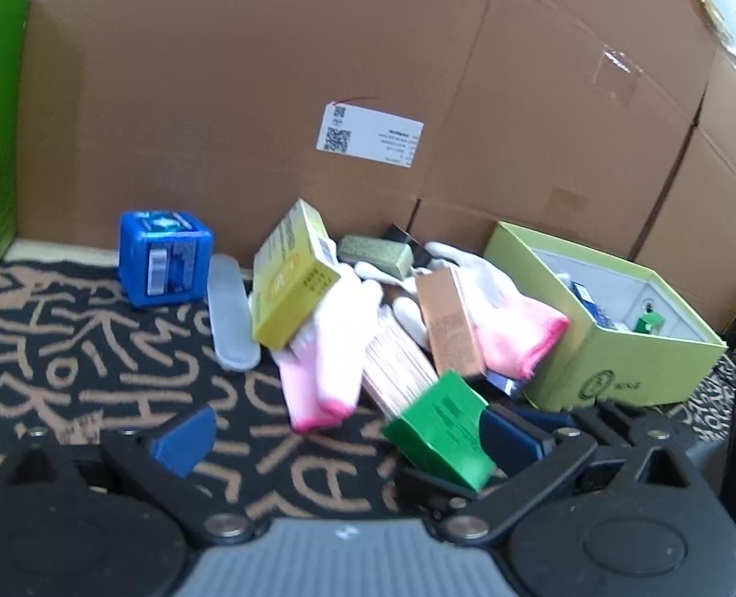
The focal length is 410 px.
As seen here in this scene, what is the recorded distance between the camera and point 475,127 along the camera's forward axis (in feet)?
1.07

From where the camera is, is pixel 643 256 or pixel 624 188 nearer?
pixel 624 188

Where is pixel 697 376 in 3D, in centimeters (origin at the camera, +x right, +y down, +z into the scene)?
(38.1, 8.6, 35.6)

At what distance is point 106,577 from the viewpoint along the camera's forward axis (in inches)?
1.51

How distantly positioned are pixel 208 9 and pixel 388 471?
0.32 meters

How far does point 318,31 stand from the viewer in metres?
0.25

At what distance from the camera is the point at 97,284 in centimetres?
25.9

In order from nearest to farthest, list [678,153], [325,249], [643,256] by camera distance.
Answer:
[325,249] < [678,153] < [643,256]

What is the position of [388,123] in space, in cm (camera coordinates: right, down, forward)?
(1.7, -13.9, 30.7)

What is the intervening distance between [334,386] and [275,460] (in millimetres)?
50

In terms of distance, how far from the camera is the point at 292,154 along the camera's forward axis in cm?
30.4

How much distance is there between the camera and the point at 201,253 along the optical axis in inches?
10.46

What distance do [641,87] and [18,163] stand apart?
60.4 cm

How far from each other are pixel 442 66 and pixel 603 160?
0.22 meters

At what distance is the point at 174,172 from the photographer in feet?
0.94

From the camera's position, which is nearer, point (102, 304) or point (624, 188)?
point (102, 304)

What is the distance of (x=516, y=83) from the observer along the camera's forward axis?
1.012 feet

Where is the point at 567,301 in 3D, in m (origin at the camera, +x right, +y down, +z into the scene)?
(0.150, 0.002, 0.285)

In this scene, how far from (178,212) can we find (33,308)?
0.14 metres

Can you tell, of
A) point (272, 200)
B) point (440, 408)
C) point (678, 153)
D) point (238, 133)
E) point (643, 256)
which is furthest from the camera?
point (643, 256)

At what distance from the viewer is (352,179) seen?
32.9 cm

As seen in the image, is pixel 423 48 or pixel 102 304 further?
pixel 423 48

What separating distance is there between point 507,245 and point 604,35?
24.1 centimetres
